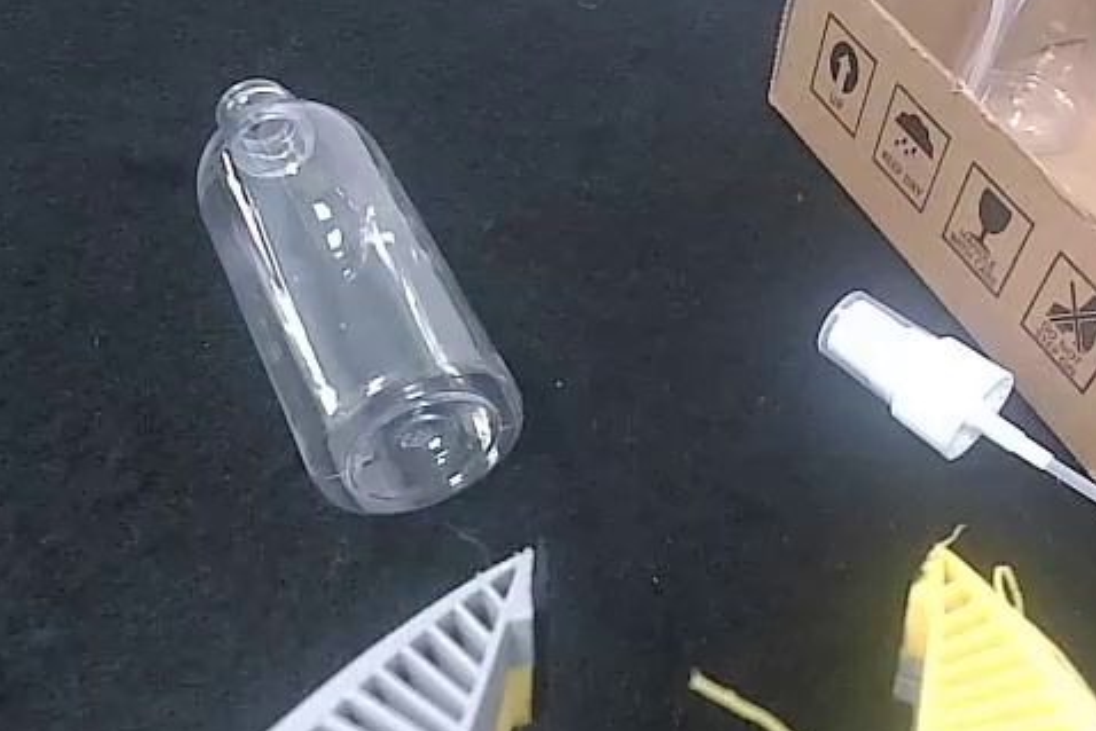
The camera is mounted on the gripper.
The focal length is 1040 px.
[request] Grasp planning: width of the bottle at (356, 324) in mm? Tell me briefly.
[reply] The physical width of the bottle at (356, 324) comes out to 43 mm.
